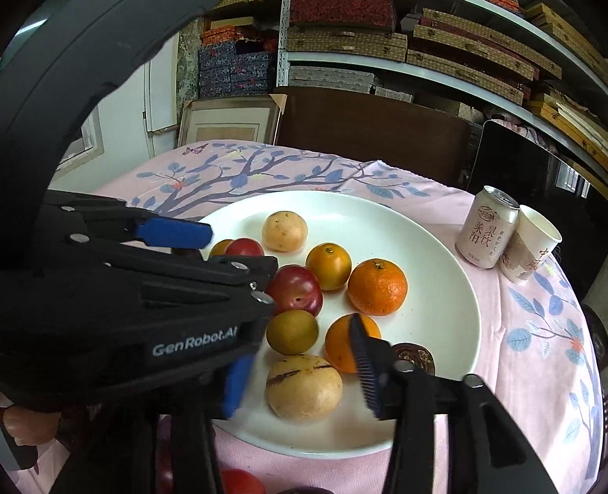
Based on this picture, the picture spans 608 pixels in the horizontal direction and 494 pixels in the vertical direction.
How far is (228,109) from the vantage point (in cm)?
106.5

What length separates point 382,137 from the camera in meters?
0.911

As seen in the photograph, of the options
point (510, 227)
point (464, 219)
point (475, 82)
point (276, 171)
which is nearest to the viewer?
point (510, 227)

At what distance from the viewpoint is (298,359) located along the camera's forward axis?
11.7 cm

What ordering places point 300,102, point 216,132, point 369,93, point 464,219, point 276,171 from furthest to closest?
1. point 216,132
2. point 300,102
3. point 369,93
4. point 276,171
5. point 464,219

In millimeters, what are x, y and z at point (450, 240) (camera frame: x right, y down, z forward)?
(198, -11, 288)

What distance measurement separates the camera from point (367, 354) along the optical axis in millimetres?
89

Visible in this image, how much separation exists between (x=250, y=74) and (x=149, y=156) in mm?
733

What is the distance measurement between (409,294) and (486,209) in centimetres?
14.1

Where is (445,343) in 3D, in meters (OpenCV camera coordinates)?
(0.105, 0.070, 0.149)

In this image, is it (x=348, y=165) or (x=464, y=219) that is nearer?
(x=464, y=219)

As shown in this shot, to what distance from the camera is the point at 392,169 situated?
467 millimetres

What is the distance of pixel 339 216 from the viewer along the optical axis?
0.886 feet

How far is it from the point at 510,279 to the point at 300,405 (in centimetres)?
29.6

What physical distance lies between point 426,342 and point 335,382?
0.092 meters

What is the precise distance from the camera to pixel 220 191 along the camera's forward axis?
338 millimetres

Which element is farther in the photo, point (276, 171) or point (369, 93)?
point (369, 93)

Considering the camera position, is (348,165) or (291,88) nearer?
(348,165)

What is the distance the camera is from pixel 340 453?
0.080m

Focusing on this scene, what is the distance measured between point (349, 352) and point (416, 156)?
98.2 cm

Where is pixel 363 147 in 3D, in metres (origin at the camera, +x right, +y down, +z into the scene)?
(0.254, -0.428, 0.964)

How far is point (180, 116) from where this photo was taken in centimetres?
119.3

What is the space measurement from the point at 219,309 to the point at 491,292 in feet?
0.916
